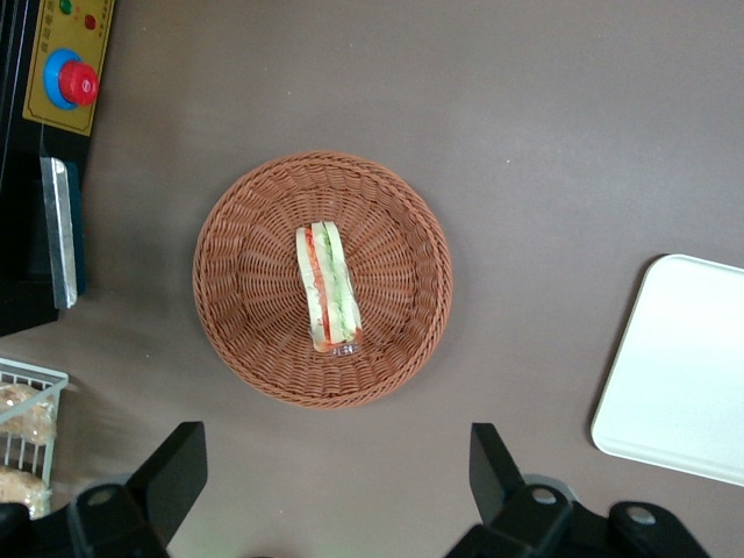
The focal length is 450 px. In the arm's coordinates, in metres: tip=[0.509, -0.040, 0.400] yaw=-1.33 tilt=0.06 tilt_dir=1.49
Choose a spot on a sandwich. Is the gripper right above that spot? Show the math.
Sandwich: at (328, 288)
Going straight down, the gripper lands at: (380, 281)
Offset right in the image ~ -0.051 m
Offset up in the image ~ 0.002 m
Image right, in the arm's axes = (cos(yaw), sin(yaw)) = (cos(-1.33), sin(-1.33)) = (0.238, -0.971)
Image up, in the arm's axes = (-sin(yaw), cos(yaw)) = (0.971, 0.238)
Move = offset right * image right + offset up * image up = -0.051 * (0.238, -0.971) + 0.002 * (0.971, 0.238) = (-0.010, 0.050) m
New position = tip + move = (0.509, -0.040) + (-0.010, 0.050) = (0.499, 0.010) m
Distance to move = sqrt((-0.010)**2 + 0.050**2) = 0.051 m
Lined up (within 0.02 m)? 0.051 >= 0.02, so no
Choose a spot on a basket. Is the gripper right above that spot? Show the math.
Basket: at (244, 314)
Going straight down, the gripper lands at: (380, 281)
Offset right in the image ~ -0.169 m
Offset up in the image ~ -0.042 m
Image right, in the arm's axes = (cos(yaw), sin(yaw)) = (cos(-1.33), sin(-1.33)) = (0.238, -0.971)
Image up, in the arm's axes = (-sin(yaw), cos(yaw)) = (0.971, 0.238)
Move = offset right * image right + offset up * image up = -0.169 * (0.238, -0.971) + (-0.042) * (0.971, 0.238) = (-0.081, 0.154) m
New position = tip + move = (0.509, -0.040) + (-0.081, 0.154) = (0.428, 0.114) m
Distance to move = sqrt((-0.081)**2 + 0.154**2) = 0.174 m
Lined up (within 0.02 m)? 0.174 >= 0.02, so no
